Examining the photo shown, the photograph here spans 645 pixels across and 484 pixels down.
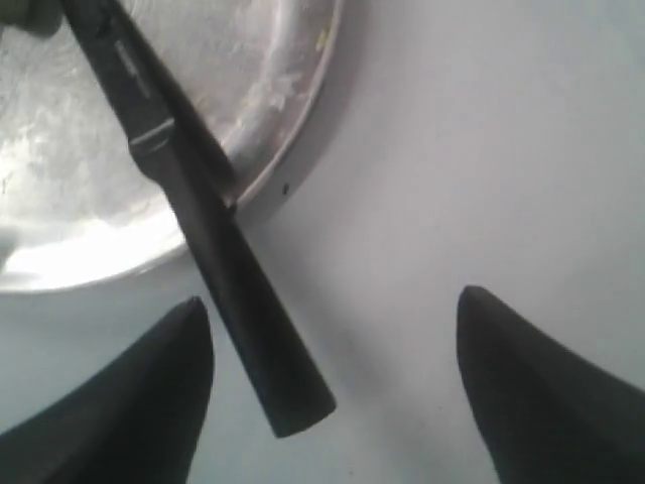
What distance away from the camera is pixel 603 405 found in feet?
0.236

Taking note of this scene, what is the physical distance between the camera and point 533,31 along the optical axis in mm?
198

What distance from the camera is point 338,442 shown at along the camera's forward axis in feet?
0.659

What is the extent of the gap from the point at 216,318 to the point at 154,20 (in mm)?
122

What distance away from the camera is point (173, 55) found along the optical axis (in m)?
0.199

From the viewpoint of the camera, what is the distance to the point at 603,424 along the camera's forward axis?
0.066 meters

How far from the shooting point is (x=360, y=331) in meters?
0.200

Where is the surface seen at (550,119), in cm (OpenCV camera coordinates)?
(9.1, -3.9, 19.8)

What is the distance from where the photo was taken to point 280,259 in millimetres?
201

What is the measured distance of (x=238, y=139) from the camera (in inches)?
7.73

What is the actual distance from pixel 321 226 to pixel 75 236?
0.321 feet

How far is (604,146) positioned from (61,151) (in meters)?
0.216

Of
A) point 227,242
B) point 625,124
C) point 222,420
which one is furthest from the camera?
point 625,124

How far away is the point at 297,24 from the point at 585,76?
0.377 feet

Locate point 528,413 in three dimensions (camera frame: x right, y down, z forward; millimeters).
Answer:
(29, 28, 70)

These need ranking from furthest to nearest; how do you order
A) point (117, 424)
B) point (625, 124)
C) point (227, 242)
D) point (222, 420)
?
point (625, 124) → point (227, 242) → point (222, 420) → point (117, 424)

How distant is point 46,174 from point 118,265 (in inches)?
1.90

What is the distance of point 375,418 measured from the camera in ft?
0.657

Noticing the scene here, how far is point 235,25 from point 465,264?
13.2cm

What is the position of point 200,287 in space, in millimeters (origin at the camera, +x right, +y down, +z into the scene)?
(-49, 28, 202)

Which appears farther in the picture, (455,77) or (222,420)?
(455,77)

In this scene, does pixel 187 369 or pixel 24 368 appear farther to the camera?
pixel 24 368
